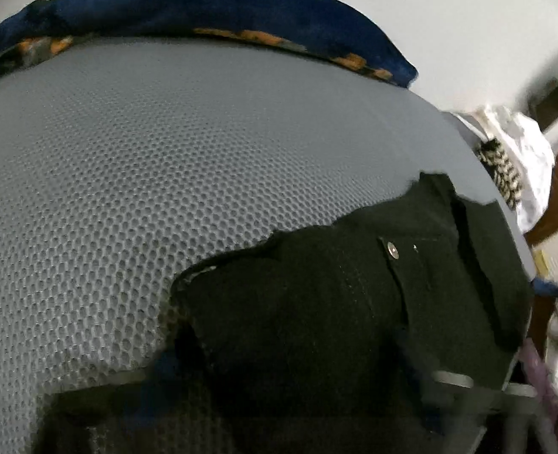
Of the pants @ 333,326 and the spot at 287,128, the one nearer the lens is the pants @ 333,326.
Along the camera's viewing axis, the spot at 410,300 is 0.145 m out.
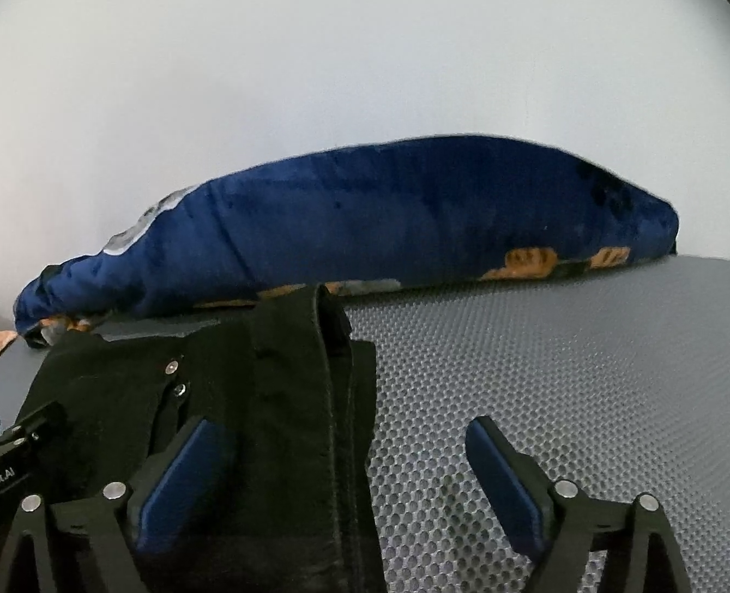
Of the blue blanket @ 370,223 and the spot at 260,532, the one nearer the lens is the spot at 260,532.
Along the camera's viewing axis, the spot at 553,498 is 0.064 m out.
